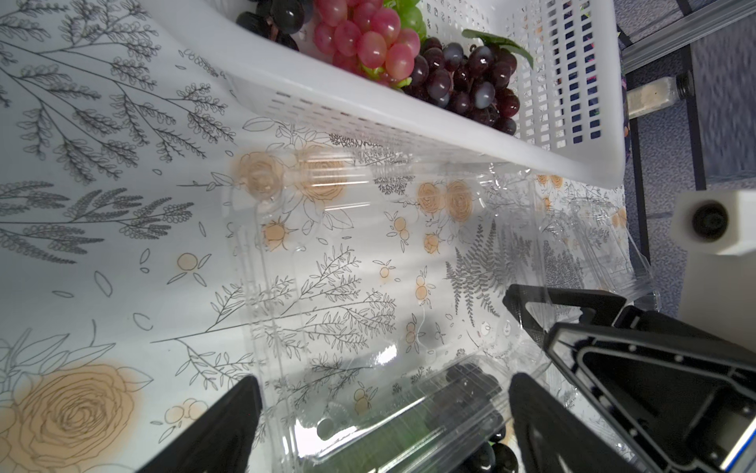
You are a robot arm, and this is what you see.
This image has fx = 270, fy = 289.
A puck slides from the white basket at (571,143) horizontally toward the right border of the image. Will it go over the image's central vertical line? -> no
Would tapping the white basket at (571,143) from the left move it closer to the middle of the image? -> no
